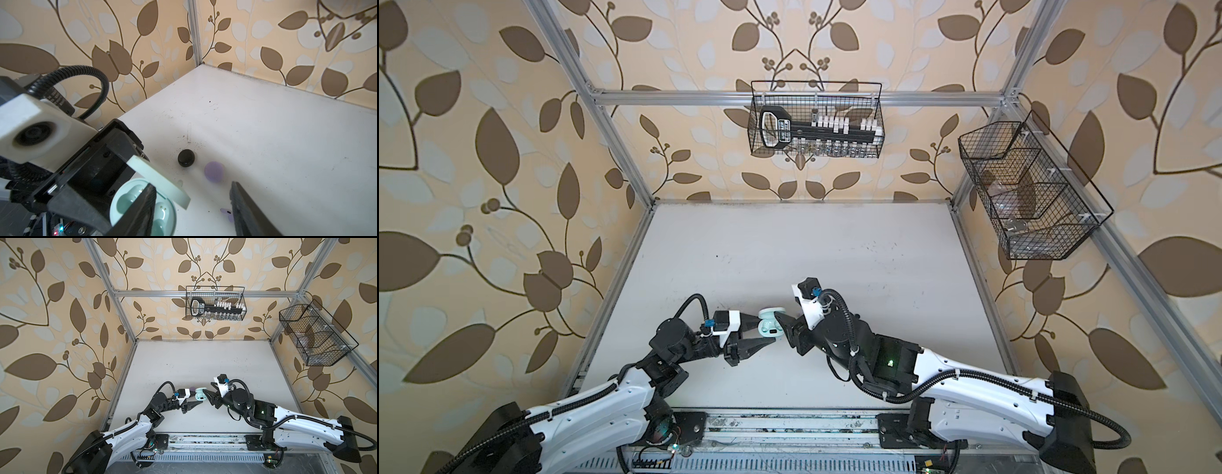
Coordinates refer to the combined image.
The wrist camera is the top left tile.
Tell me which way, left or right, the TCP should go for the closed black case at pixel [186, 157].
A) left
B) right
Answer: A
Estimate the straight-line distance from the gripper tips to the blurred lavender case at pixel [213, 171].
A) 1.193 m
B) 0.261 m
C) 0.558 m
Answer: B
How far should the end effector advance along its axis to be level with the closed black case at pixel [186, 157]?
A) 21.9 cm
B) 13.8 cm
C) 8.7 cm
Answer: A
